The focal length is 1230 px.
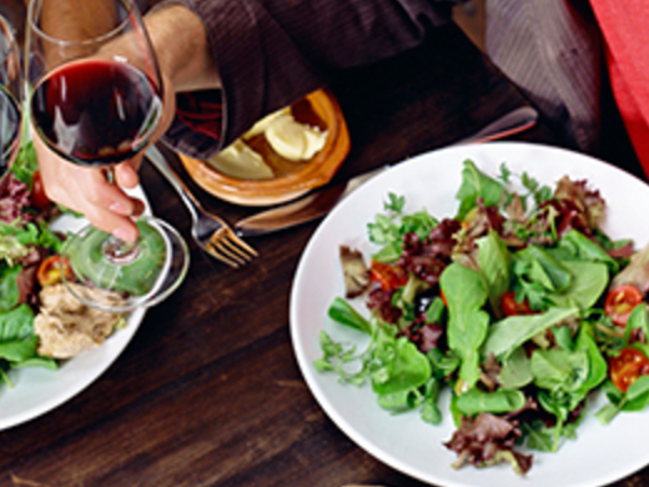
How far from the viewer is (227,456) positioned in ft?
4.22

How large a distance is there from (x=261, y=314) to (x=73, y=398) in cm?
24

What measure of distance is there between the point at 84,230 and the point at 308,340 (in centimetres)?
30

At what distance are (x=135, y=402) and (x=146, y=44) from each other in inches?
16.3

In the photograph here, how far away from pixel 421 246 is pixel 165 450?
0.36 meters

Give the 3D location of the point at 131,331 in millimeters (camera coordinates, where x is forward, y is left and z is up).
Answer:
(1340, 212, -97)

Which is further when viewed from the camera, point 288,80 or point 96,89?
point 288,80

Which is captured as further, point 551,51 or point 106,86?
point 551,51

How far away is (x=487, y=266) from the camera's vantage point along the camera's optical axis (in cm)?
133

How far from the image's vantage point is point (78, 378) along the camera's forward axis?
130cm

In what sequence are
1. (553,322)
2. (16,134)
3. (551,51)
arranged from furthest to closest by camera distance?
(551,51)
(553,322)
(16,134)

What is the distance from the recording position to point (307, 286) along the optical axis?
1365 mm

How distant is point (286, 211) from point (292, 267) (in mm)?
70

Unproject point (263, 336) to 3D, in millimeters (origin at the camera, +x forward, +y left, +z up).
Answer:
(1381, 68, -105)

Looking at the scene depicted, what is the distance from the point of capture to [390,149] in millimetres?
1547

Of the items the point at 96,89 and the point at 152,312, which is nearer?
the point at 96,89

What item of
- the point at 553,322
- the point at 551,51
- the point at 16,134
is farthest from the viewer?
the point at 551,51

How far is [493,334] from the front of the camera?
129cm

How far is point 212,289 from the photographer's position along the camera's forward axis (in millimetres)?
1412

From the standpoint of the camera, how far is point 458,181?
58.2 inches

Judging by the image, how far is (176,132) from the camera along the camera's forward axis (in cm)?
149

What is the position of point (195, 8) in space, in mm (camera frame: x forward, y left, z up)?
(1525, 160, 289)

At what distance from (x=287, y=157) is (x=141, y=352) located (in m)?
0.33
